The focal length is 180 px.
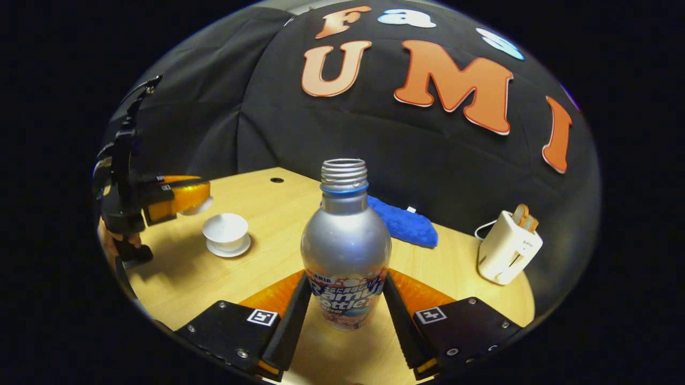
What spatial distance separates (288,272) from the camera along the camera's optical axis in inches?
8.85

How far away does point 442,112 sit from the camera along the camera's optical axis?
13.24 inches

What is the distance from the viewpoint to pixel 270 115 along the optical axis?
0.65 m

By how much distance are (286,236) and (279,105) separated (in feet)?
2.06

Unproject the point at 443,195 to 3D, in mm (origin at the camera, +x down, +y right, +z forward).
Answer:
(-5, 286, 431)

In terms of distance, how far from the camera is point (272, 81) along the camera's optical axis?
1.868ft

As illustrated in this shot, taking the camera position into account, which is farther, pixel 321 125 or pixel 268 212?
pixel 321 125

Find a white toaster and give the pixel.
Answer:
(509, 246)

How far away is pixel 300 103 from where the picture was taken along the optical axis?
549 mm

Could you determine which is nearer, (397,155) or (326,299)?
(326,299)

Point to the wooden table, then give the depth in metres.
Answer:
[257, 267], 0.221 metres

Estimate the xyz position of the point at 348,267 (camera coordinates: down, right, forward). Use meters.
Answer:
(0.044, 0.003, 0.087)

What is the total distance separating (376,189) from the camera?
53.7 centimetres

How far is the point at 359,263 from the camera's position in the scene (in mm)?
88

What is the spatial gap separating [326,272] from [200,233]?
1.048ft

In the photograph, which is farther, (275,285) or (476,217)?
(476,217)

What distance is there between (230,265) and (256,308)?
0.19m

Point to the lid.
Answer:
[199, 206]

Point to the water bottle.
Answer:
(346, 252)

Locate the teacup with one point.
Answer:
[226,229]

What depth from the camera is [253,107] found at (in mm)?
683

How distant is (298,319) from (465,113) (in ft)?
1.72
